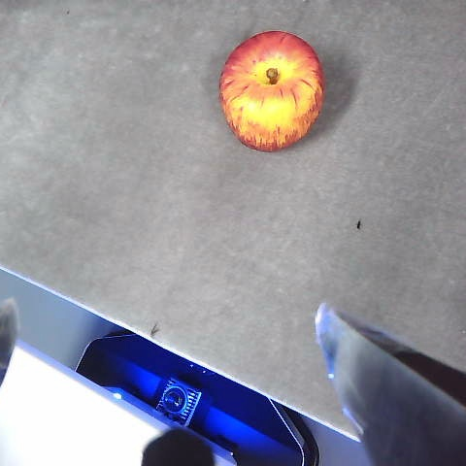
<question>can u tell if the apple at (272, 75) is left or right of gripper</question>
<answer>right</answer>
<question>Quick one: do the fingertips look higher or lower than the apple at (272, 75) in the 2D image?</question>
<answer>lower</answer>
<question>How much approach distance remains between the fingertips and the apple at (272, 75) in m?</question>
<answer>around 0.185 metres</answer>
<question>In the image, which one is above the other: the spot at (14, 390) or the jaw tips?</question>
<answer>the jaw tips</answer>
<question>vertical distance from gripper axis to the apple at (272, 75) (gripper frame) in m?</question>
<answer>up by 0.064 metres</answer>
